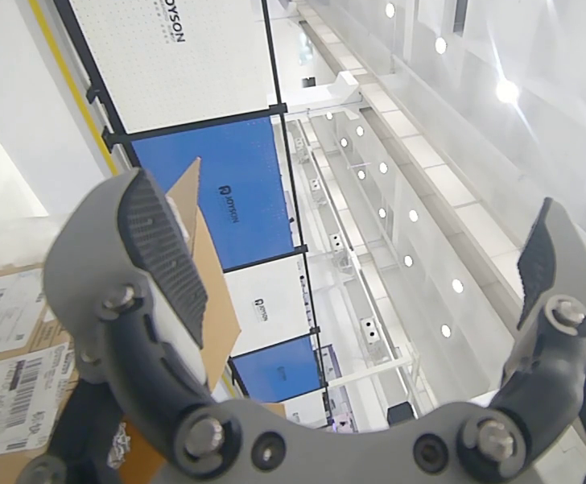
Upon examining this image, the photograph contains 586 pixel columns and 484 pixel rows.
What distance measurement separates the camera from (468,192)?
21.873ft

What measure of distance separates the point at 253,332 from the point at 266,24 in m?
3.314

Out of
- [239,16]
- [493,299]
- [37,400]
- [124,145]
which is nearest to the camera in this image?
[37,400]

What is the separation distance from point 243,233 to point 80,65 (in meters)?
1.738

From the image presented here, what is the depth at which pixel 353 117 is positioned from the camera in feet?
28.674

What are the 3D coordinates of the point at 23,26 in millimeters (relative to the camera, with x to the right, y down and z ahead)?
(-1268, -998, 1777)

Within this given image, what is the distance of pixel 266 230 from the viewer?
3.478 meters

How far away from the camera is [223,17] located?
2150mm

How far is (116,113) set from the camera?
97.97 inches

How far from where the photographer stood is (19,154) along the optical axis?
5.550 ft

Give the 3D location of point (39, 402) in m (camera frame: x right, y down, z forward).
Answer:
(-0.170, 0.107, 0.293)

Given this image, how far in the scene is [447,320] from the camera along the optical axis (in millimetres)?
6922

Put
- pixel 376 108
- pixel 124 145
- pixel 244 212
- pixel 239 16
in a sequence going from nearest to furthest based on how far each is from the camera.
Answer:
pixel 239 16
pixel 124 145
pixel 244 212
pixel 376 108

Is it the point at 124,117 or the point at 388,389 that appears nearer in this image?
the point at 124,117

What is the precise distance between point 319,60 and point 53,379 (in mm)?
9649

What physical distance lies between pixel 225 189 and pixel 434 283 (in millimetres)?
5199

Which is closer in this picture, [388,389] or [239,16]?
[239,16]

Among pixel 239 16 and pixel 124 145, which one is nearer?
pixel 239 16

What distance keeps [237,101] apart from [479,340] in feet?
18.390

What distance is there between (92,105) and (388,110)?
6.808 meters

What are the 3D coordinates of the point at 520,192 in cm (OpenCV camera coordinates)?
(353.8, -73.9, 554.9)

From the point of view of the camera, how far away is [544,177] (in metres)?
5.087

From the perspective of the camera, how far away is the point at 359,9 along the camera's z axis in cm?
830.9
